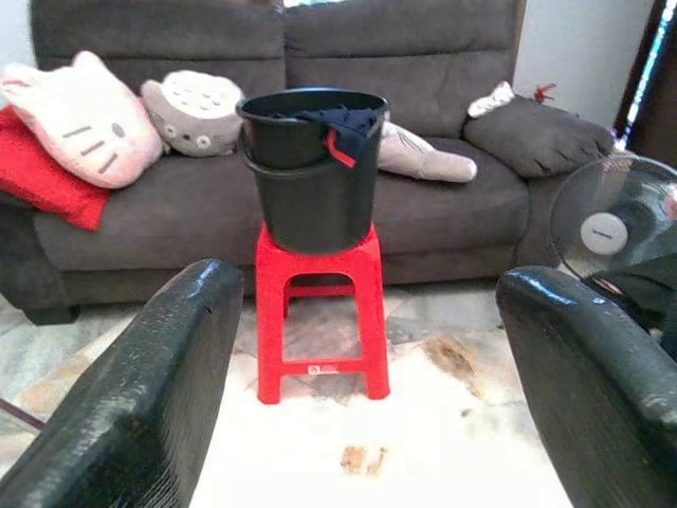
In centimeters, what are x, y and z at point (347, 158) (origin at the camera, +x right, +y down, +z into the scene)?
(0.4, -15.9, 70.9)

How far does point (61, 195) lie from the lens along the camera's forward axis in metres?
1.019

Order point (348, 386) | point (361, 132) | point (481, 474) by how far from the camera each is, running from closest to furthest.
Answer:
point (361, 132) → point (481, 474) → point (348, 386)

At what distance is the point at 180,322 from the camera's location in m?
0.069

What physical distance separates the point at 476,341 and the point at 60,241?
115.5 cm

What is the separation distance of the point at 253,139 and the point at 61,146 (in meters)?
0.523

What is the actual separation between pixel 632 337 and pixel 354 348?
114.6 cm

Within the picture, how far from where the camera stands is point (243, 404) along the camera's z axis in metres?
1.054

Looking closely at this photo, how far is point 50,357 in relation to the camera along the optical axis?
47.04 inches

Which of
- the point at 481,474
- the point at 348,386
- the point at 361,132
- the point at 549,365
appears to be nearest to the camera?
the point at 549,365

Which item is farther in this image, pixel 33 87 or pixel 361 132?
pixel 33 87

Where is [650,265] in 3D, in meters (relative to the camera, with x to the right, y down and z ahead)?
(0.553, 0.018, 0.777)

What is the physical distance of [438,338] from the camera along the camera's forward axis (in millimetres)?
1236

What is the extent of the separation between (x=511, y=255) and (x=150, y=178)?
1.072m

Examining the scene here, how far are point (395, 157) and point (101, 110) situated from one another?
752 mm

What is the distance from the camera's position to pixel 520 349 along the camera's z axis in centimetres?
9.2

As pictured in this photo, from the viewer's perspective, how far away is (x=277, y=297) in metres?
0.926

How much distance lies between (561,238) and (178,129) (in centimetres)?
110.8

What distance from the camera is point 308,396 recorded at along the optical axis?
1070mm

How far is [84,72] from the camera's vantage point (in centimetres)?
110.7

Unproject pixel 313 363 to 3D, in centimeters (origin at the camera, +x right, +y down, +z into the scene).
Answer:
(-7.3, 25.4, 100.3)
